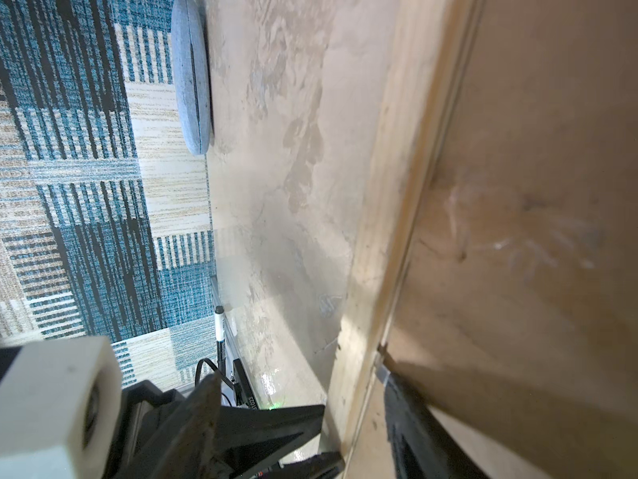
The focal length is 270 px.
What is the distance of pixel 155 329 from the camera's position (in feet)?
1.910

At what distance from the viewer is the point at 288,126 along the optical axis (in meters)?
0.164

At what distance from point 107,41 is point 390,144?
1.657ft

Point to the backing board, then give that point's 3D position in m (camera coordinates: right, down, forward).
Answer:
(566, 166), at (0.046, -0.013, 0.053)

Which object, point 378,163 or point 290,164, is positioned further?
point 290,164

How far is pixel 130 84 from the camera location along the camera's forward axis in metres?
0.404

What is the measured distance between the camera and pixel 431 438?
0.222 feet

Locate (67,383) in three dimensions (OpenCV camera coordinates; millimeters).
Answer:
(-65, 35, 66)

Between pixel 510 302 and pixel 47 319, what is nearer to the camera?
pixel 510 302

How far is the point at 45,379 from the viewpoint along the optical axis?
2.59 inches

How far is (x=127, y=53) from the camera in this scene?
389 mm

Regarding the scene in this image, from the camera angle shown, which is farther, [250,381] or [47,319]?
[47,319]

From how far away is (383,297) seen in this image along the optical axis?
0.307 ft

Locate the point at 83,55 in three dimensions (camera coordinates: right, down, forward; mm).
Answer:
(-340, -249, 364)

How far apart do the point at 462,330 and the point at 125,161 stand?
53.9 centimetres

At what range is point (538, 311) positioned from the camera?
6.0 cm

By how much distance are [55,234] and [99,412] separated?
521mm

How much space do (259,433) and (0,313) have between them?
1.952 feet
